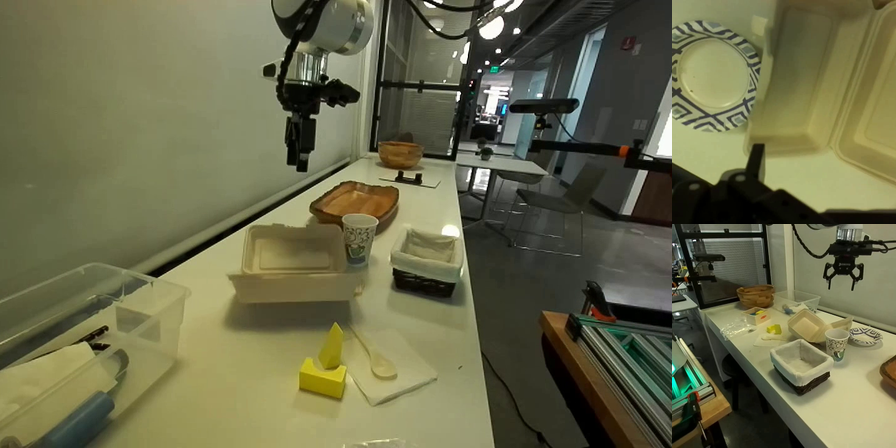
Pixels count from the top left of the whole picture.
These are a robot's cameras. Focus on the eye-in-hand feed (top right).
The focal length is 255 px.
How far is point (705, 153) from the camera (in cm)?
41.9
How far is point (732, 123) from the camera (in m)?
0.381
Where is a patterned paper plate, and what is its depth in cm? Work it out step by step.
Pixel: (713, 72)
Edges: (693, 128), (712, 22)
Size in pixels = sqrt((712 - 693)^2 + (128 - 22)^2) = 108 px
Real size: about 15.2 cm
Distance = focal length * real size / size in pixels = 255 * 15.2 / 108 = 35.9 cm
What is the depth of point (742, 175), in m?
0.116
